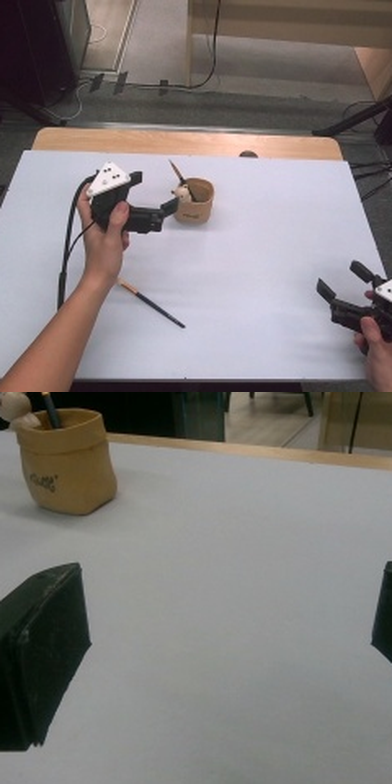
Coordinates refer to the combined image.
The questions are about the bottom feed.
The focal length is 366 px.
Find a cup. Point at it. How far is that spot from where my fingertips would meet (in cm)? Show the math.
Where the fingertips would meet: pixel (234, 614), depth ~ 11.2 cm
Cup: pixel (67, 463), depth ~ 30.7 cm
Ahead = object depth - fingertip depth = 30.7 - 11.2 = 19.5 cm
Right of the fingertips ~ -12.5 cm
Down from the fingertips ~ -11.6 cm
Straight-line distance = sqrt(ahead**2 + right**2 + down**2) = sqrt(19.5**2 + (-12.5)**2 + (-11.6)**2) = 25.9 cm
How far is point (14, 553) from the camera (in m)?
0.29
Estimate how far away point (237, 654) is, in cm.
19.6
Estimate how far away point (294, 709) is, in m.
0.17
